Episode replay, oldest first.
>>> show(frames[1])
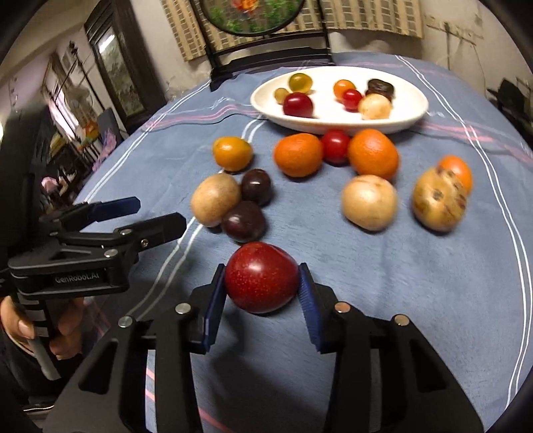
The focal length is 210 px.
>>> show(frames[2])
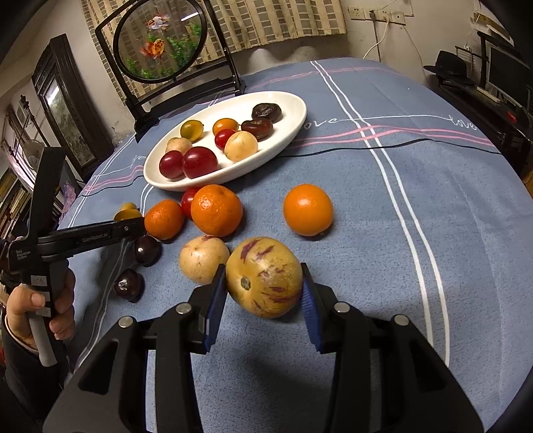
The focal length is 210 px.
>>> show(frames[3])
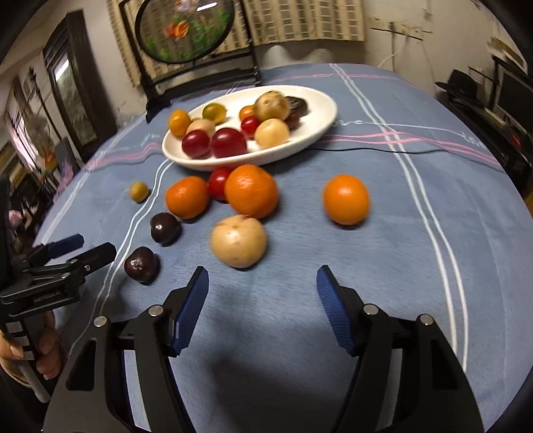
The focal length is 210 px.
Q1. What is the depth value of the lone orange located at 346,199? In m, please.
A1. The depth is 0.138 meters.

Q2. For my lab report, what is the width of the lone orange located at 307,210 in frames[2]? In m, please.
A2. 0.036 meters, roughly.

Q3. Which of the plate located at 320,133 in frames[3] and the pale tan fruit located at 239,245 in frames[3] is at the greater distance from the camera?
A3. the plate

